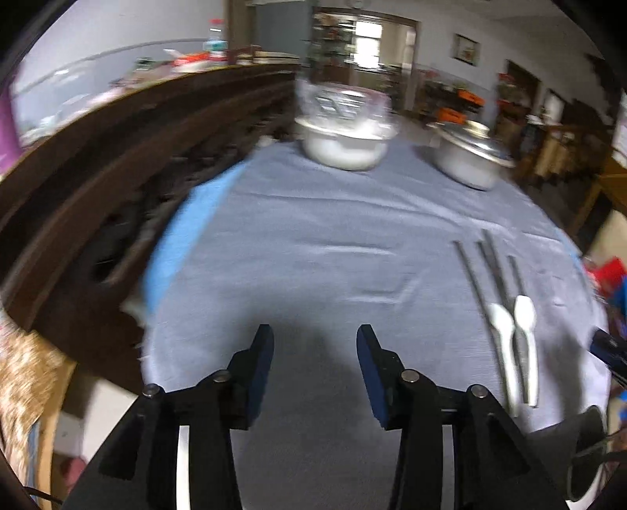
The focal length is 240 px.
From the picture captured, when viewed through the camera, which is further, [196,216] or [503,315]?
[196,216]

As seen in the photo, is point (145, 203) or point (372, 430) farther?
point (145, 203)

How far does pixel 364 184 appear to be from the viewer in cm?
39.0

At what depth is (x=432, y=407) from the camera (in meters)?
0.057

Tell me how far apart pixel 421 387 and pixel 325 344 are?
14.3 cm

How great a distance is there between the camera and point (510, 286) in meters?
0.254

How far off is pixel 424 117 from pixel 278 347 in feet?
15.072

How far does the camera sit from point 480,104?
2.446 meters

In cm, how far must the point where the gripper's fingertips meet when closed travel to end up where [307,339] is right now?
8.1

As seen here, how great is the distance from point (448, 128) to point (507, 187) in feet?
0.924

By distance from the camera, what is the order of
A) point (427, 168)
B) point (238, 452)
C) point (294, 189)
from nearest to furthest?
1. point (238, 452)
2. point (294, 189)
3. point (427, 168)

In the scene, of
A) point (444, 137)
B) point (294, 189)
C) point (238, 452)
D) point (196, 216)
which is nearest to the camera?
point (238, 452)

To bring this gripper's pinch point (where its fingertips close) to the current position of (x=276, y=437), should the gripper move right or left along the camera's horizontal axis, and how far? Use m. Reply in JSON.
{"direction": "left", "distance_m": 0.028}

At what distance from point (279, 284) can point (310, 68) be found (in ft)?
10.236

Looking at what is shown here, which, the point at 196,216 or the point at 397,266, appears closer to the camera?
the point at 397,266

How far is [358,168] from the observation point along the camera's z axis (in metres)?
0.414

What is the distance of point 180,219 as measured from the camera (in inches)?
11.64

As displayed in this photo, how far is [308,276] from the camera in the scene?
0.253m

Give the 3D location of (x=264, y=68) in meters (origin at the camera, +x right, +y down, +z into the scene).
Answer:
(-0.116, -0.477, 0.417)

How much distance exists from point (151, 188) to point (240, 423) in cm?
31.2

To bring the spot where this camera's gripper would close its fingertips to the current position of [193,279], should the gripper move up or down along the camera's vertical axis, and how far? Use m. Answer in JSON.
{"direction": "up", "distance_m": 0.023}

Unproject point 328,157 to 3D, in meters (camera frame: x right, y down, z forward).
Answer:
(0.028, -0.203, 0.406)

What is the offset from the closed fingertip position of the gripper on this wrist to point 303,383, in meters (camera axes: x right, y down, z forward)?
(-0.008, 0.058, 0.050)

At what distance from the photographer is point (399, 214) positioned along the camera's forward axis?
13.28 inches

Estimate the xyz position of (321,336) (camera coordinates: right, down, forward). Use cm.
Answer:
(0.8, 6.0, 21.0)

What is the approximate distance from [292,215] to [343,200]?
0.085 meters

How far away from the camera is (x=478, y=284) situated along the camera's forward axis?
0.839 feet
